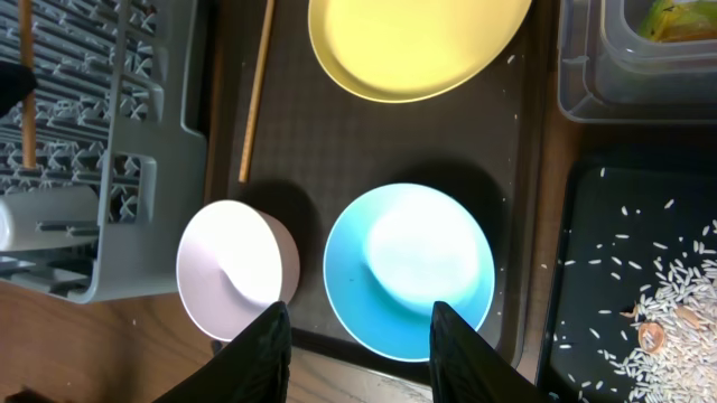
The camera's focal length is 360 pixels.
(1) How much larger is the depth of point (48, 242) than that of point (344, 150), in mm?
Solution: 63 mm
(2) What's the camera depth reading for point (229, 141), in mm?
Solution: 377 mm
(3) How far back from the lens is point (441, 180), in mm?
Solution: 285 mm
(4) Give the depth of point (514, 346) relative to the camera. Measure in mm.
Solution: 255 mm
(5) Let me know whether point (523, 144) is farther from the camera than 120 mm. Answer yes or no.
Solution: Yes
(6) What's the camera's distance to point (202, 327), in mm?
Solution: 316 mm
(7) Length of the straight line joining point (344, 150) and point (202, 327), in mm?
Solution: 199 mm
